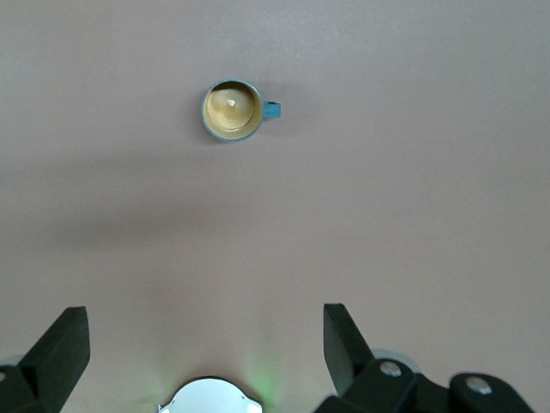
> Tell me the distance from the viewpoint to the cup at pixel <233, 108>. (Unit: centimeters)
Roughly 60.9 centimeters from the viewpoint.
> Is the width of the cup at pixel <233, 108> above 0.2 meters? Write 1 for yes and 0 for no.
0
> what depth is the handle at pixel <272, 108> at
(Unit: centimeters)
It's about 59.9 centimeters away.
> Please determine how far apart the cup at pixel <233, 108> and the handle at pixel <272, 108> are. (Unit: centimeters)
About 5.9 centimeters.
